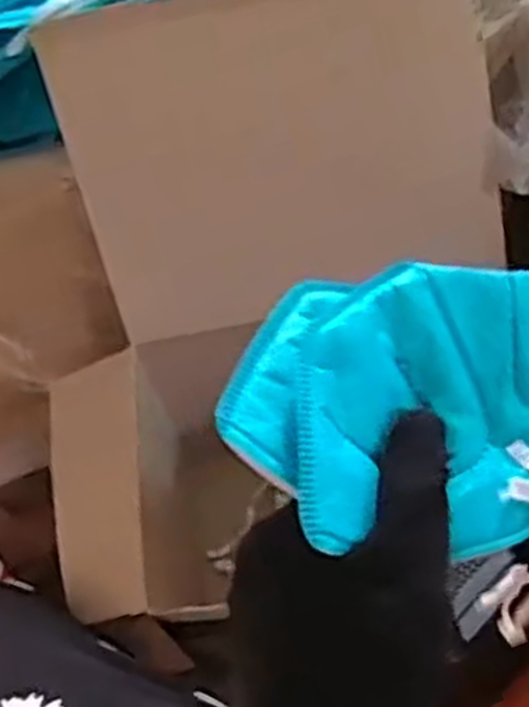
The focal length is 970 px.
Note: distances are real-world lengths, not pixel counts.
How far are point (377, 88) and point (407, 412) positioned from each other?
341 millimetres

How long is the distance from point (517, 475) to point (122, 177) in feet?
1.215

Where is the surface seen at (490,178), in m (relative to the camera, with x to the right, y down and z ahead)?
(0.145, -0.111, 0.625)

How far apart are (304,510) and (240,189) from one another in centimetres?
38.7

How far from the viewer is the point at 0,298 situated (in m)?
0.643

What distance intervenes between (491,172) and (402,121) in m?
0.065

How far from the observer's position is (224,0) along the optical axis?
23.77 inches

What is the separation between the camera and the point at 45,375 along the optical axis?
0.681 meters

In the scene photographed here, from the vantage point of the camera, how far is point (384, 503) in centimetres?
31.7

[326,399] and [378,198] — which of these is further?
[378,198]

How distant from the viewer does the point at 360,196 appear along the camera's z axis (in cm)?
65.6

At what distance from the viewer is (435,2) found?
1.936 ft

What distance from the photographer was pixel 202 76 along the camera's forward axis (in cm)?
61.9

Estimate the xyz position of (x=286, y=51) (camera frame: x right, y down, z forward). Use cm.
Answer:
(1.6, -18.1, 61.9)

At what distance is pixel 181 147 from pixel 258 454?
0.368 meters

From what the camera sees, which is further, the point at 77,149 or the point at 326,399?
the point at 77,149

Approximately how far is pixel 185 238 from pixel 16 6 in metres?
0.161

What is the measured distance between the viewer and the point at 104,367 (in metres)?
0.672

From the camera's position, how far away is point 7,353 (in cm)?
65.9

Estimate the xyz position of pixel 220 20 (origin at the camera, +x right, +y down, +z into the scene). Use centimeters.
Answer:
(-2.3, -19.4, 60.8)
